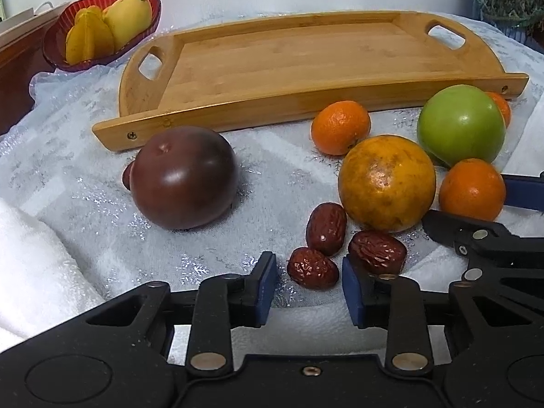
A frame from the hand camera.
**If the image were flipped top to bottom before planning, on which side, right or left, would the green apple appear?
a. left
b. right**
b

**Looking through the back of a transparency of this image, is the green apple on the left or right of the dark purple fruit @ (183,180)?
a. right
b. left**
b

**Trimming a strip off just one side edge, which side, right or left, would you crop to cut out the dark purple fruit @ (183,180) but keep the big orange @ (385,176)?
a. right
b. left**
b

**Using clock directions with 12 straight ahead, is the red bowl @ (53,47) nearer 3 o'clock or 9 o'clock for someone behind the camera facing the same way?
a. 3 o'clock
b. 9 o'clock**
b

